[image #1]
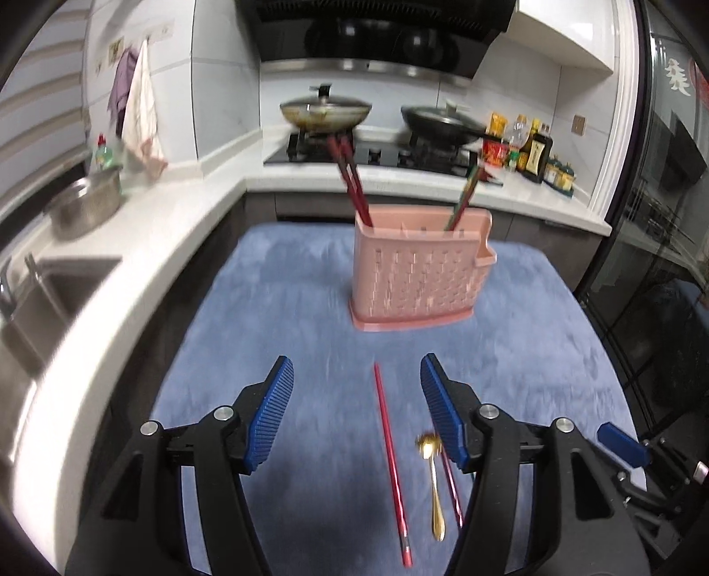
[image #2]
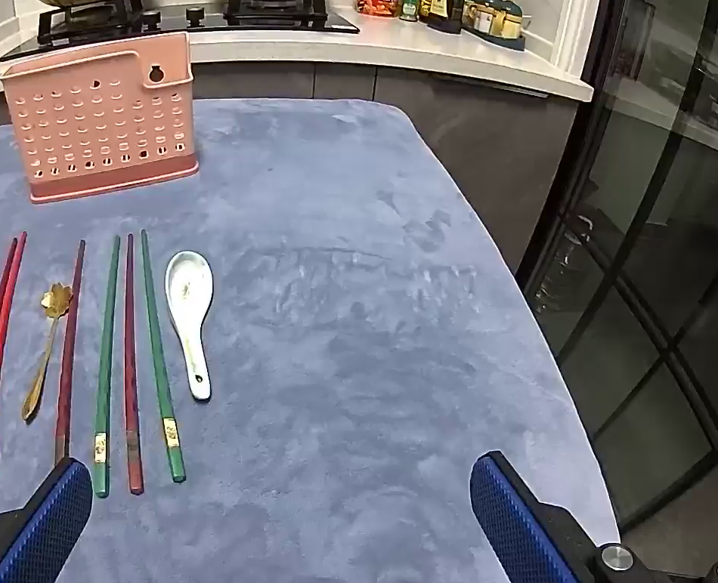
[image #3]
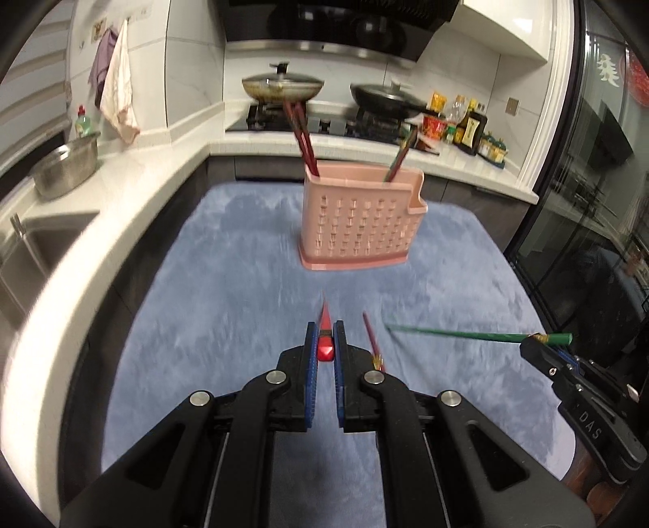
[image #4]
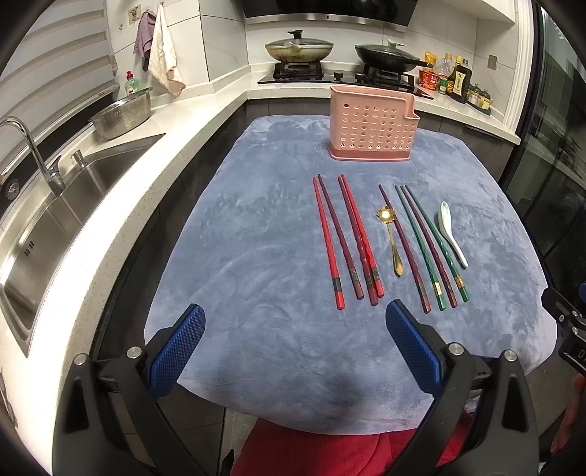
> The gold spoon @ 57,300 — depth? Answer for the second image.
29.8 centimeters or so.
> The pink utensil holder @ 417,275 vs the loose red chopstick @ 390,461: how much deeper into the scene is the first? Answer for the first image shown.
The pink utensil holder @ 417,275 is 7.7 centimeters farther back.
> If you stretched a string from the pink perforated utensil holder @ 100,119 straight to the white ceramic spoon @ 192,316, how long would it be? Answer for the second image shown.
About 23.2 centimeters.
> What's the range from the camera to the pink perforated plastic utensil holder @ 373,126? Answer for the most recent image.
37.7 centimeters, roughly.
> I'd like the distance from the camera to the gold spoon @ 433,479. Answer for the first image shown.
21.7 centimeters from the camera.
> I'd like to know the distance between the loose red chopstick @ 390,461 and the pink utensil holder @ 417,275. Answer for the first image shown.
Close to 20.8 centimeters.
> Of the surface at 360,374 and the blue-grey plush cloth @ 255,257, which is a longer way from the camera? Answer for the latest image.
The blue-grey plush cloth @ 255,257 is further away.
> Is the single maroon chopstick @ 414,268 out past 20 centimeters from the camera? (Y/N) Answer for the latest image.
Y
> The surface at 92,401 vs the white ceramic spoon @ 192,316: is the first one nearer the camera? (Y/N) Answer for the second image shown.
Y
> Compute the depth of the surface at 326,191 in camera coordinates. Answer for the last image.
37.3 centimeters, roughly.
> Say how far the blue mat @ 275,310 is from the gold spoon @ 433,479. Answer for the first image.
About 29.7 centimeters, straight-line.
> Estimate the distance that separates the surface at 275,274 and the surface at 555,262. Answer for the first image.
About 99.4 centimeters, straight-line.
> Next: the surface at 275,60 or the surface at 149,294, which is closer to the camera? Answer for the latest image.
The surface at 149,294 is in front.
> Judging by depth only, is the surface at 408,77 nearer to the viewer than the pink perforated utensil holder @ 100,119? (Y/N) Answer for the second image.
N
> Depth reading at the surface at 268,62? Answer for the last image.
Looks like 104.4 centimeters.
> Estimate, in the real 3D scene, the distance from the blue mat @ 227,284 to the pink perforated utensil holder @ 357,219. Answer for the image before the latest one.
Looks like 20.4 centimeters.
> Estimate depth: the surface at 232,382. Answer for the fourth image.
About 19.7 centimeters.
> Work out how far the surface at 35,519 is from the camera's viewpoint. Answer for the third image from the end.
6.9 centimeters or so.
